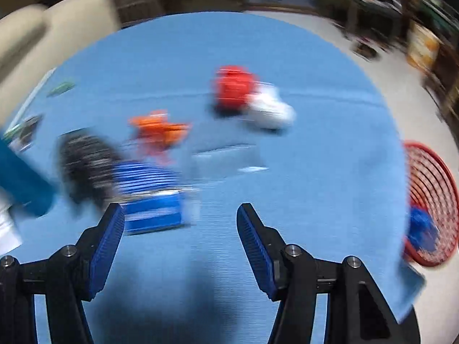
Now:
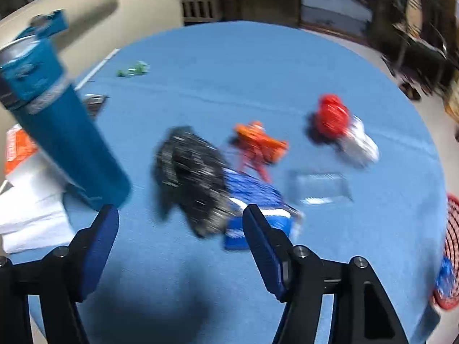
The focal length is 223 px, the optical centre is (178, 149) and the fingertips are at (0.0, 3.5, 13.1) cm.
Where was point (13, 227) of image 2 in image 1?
out of view
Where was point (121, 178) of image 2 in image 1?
[44, 184]
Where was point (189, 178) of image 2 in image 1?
[83, 174]
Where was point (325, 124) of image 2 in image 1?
[222, 97]
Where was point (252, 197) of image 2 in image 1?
[140, 182]
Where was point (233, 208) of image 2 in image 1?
[120, 195]
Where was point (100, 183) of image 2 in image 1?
[24, 191]
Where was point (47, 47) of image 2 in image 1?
out of view
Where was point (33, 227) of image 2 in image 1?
out of view
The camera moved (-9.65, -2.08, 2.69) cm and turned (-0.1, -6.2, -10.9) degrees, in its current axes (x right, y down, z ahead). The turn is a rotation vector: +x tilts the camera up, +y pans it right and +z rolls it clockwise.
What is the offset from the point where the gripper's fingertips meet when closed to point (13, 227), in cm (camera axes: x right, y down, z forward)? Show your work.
Same point in image 1: out of view, so can't triangulate
Depth by eye ~ 23.7 cm
Right of the camera ~ -23.5 cm
Down from the camera ~ 11.1 cm
Offset = (right, down, depth) - fingertips = (-23.5, 11.1, 23.7) - (0.0, 3.5, 13.1) = (-23.5, 7.6, 10.6) cm
Between the fingers? no
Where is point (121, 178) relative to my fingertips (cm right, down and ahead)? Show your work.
Same point in image 1: (44, 184)
Lens distortion: too large to triangulate
Depth by eye ~ 26.2 cm
Right of the camera = (x - centre x) * depth / focal length = (121 - 178) * 26.2 / 223 = -6.7 cm
Down from the camera = (y - centre y) * depth / focal length = (178 - 149) * 26.2 / 223 = 3.4 cm
Offset = (right, down, depth) - fingertips = (-6.7, 3.4, 26.2) - (0.0, 3.5, 13.1) = (-6.7, -0.1, 13.1) cm
Between the fingers? no
